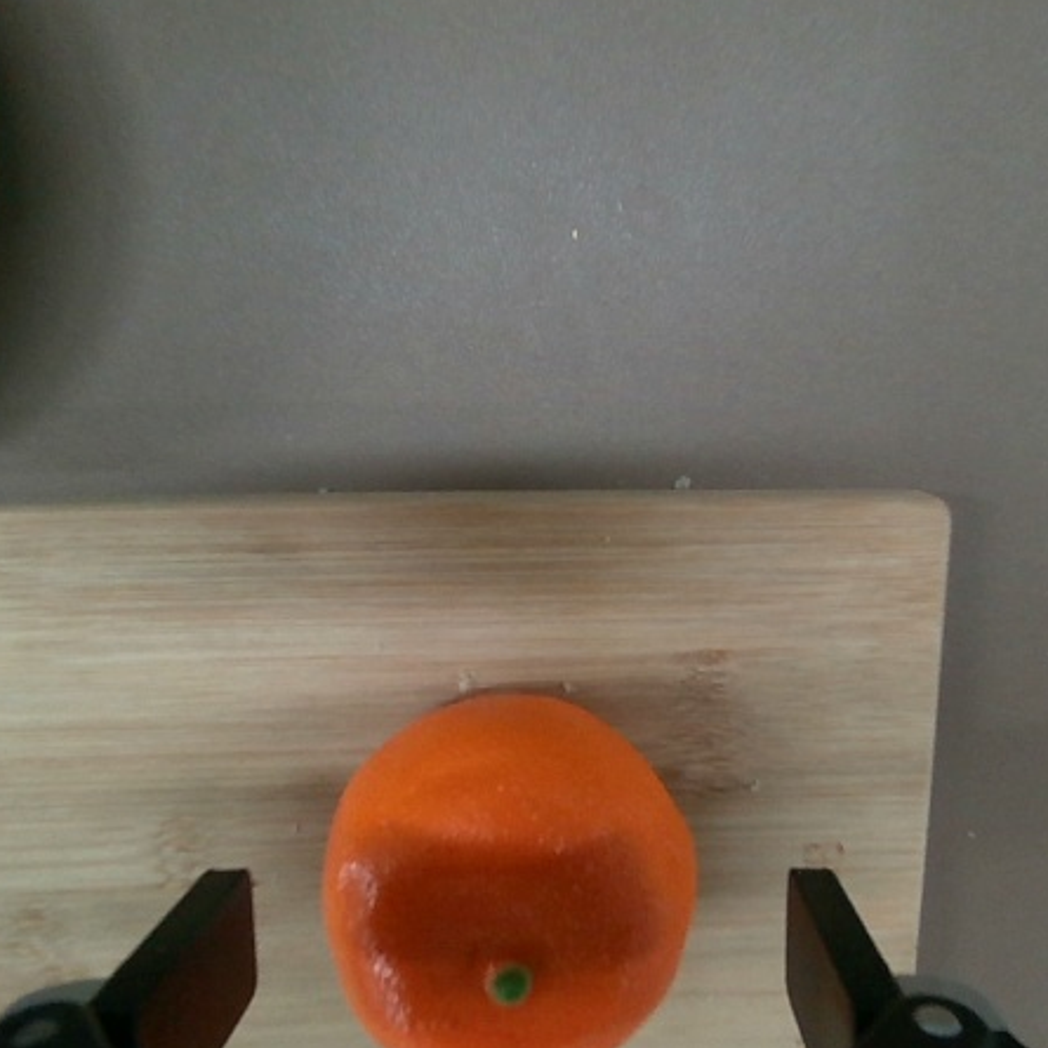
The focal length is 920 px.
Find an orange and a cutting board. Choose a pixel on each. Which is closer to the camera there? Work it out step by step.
Orange: at (512, 874), depth ≈ 16.1 cm
Cutting board: at (161, 681), depth ≈ 20.4 cm
Depths: 16.1 < 20.4
Closer to the camera: orange
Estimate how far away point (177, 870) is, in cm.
21.2
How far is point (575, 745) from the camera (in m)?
0.179
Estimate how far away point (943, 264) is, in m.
0.210
